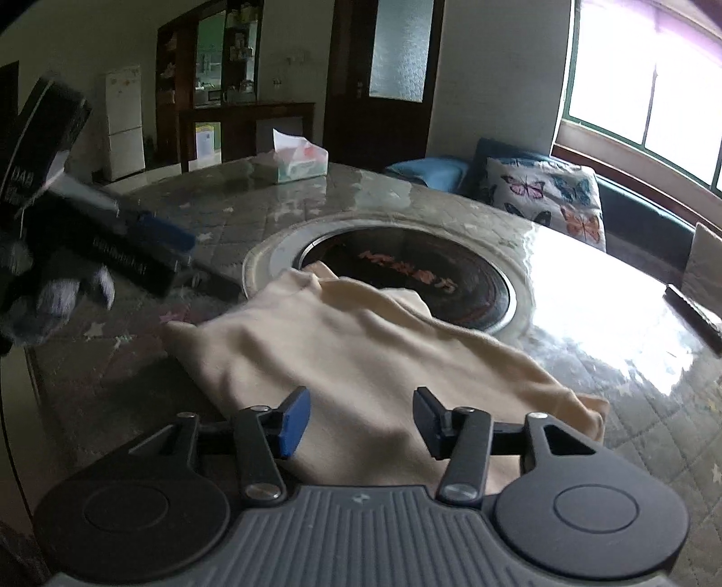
The distance from the camera to pixel 473,215 is 0.5 meters.
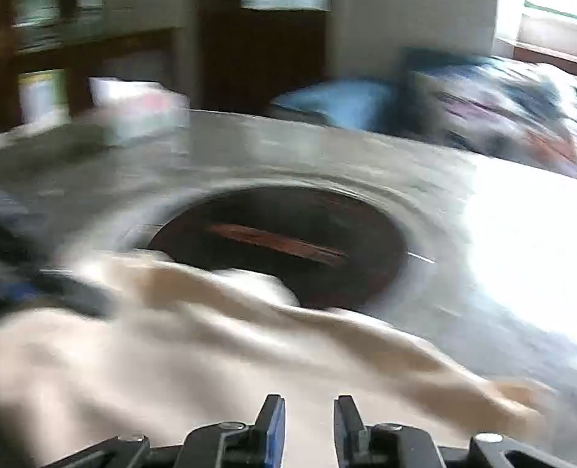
The distance from the camera to pixel 205,391 is 0.2 meters.
